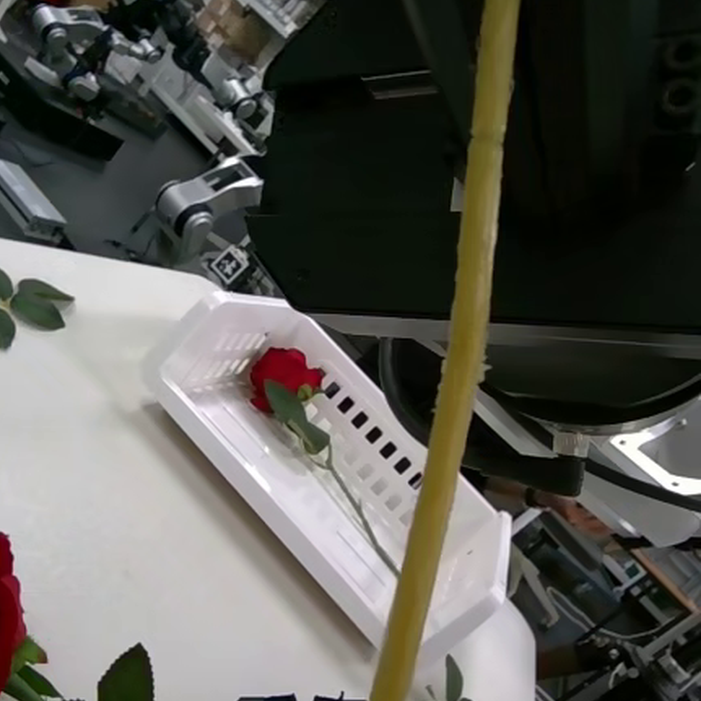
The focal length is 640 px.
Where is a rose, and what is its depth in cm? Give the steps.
Position in the image: (290, 368)
Opposite edges: (251, 380), (321, 380)
Span in pixels = 321 - 251 = 70 px
True span ≈ 8.1 cm
Depth = focal length · true span / span in pixels = 640 · 8.1 / 70 = 74.1 cm
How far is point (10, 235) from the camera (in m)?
2.35
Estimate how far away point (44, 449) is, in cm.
44.9
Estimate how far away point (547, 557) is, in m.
3.58
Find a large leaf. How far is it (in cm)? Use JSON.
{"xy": [124, 700], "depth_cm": 28.7}
